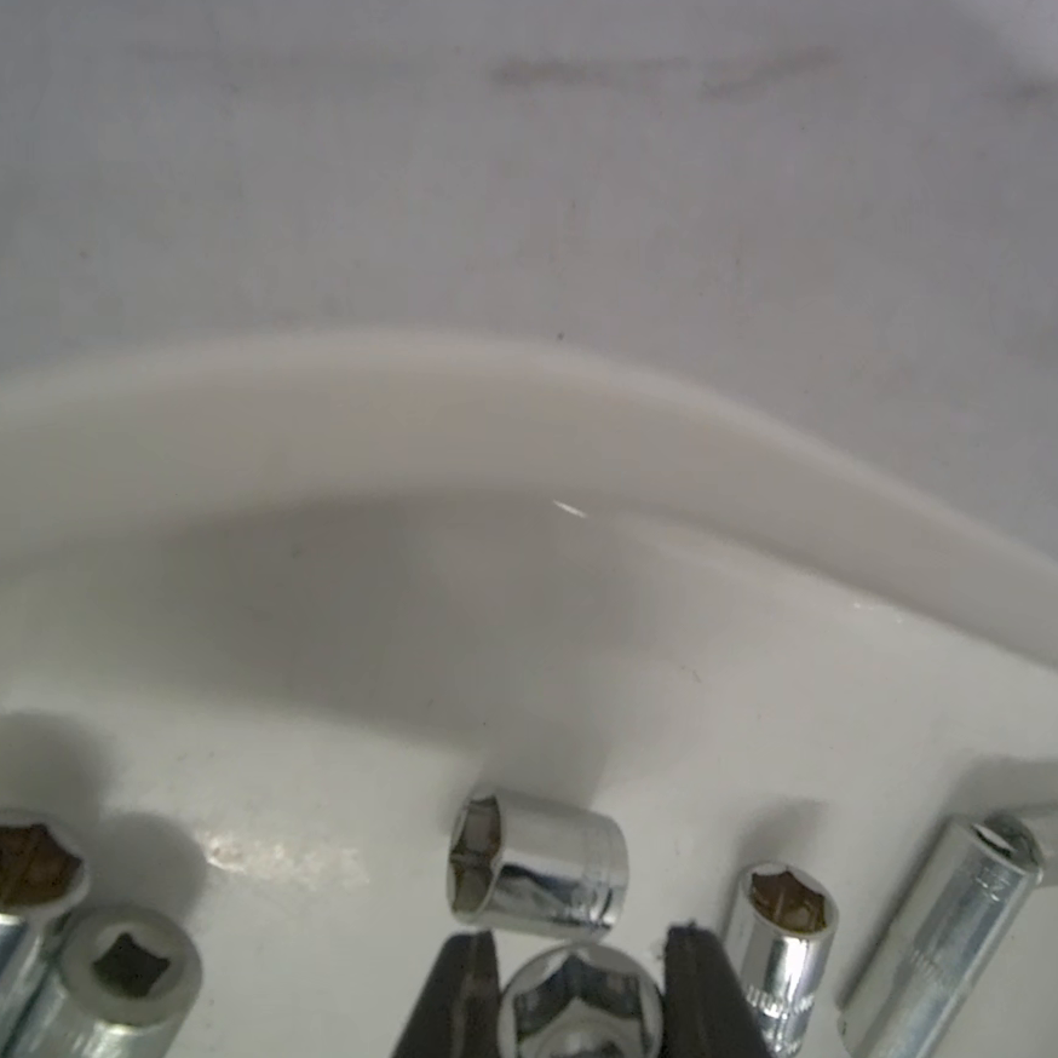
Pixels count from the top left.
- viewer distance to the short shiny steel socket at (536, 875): 11 cm
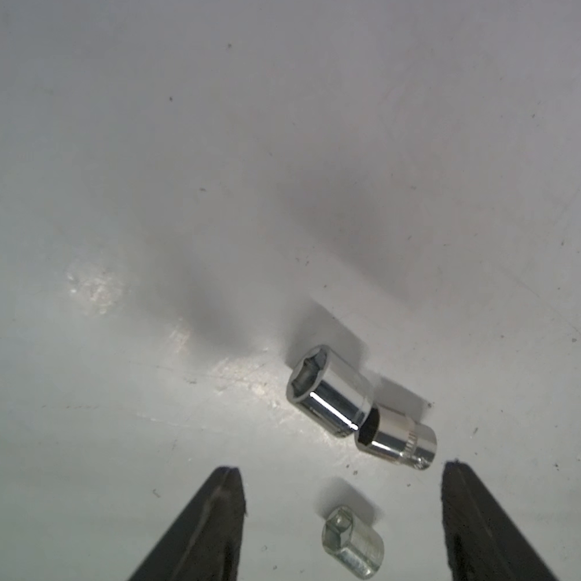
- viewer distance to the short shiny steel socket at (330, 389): 12 cm
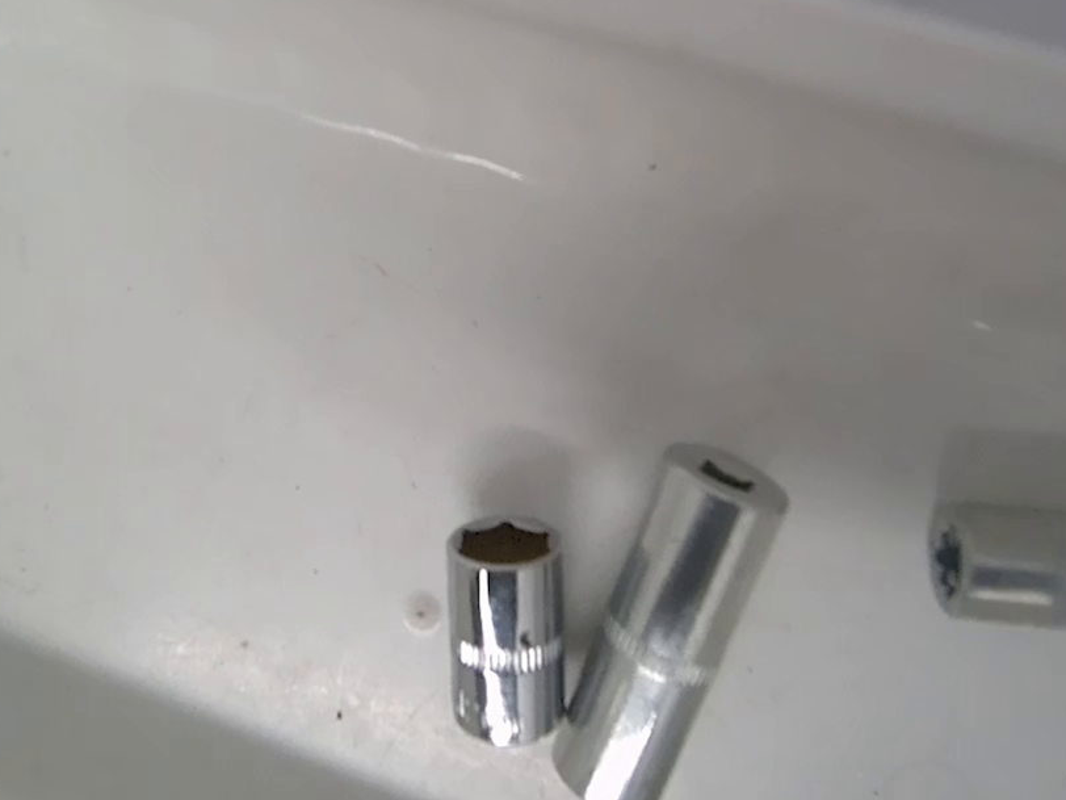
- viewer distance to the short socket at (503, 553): 12 cm
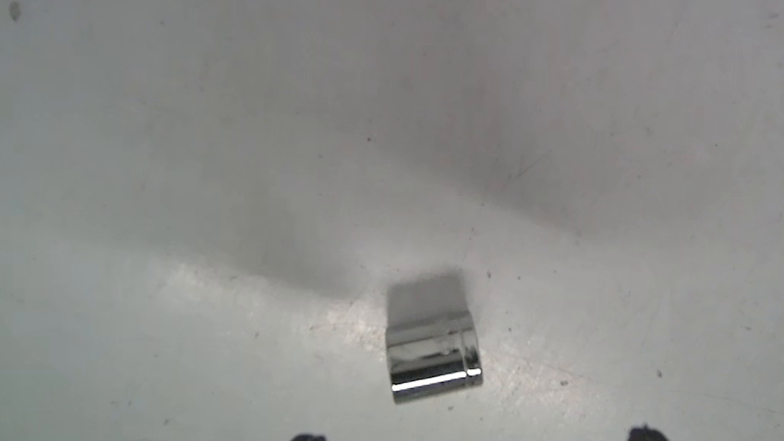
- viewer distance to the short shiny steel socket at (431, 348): 12 cm
